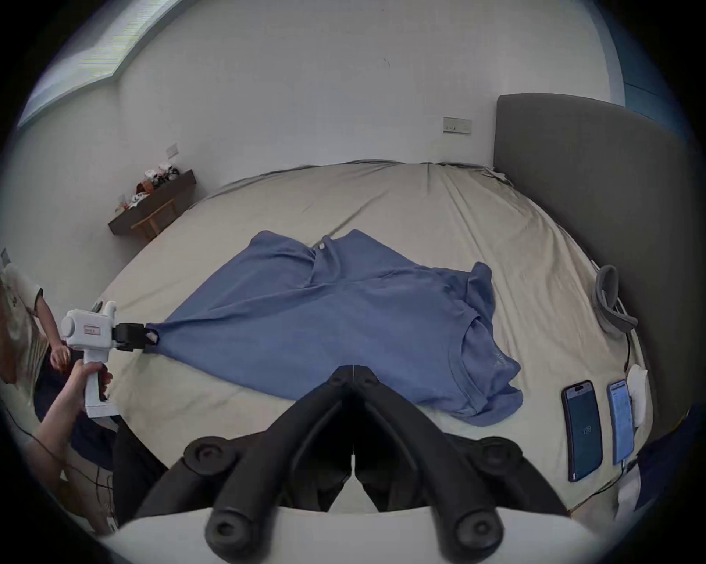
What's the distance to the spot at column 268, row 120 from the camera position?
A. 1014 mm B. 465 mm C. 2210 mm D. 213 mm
A
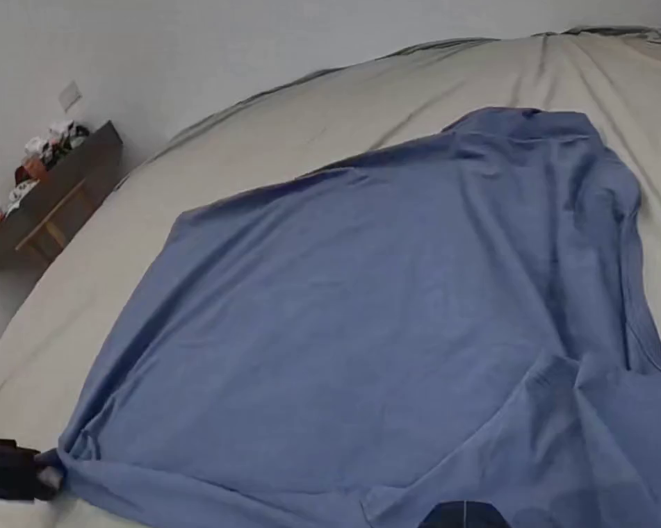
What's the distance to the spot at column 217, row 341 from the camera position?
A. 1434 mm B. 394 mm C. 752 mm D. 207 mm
B
